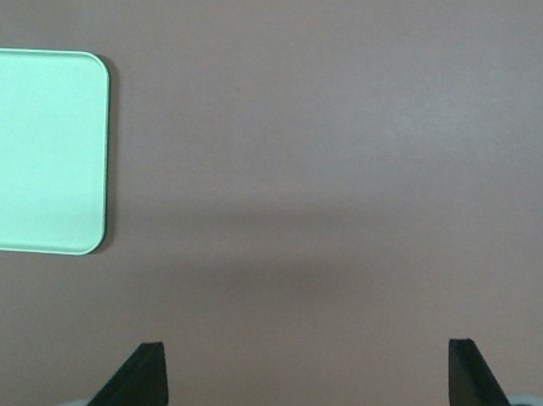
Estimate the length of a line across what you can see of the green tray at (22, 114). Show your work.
True size ≈ 26.4 cm
Opposite edges: (19, 250), (24, 51)
Apparent size = sqrt((24 - 19)^2 + (250 - 51)^2) = 199 px
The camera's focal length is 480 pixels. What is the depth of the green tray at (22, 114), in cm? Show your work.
Distance = focal length * true size / apparent size = 480 * 26.4 / 199 = 63.7 cm
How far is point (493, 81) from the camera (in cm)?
60.0
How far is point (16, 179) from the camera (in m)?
0.633
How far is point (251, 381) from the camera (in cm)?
63.1
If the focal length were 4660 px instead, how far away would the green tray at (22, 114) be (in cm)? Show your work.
Distance = focal length * true size / apparent size = 4660 * 26.4 / 199 = 618.2 cm
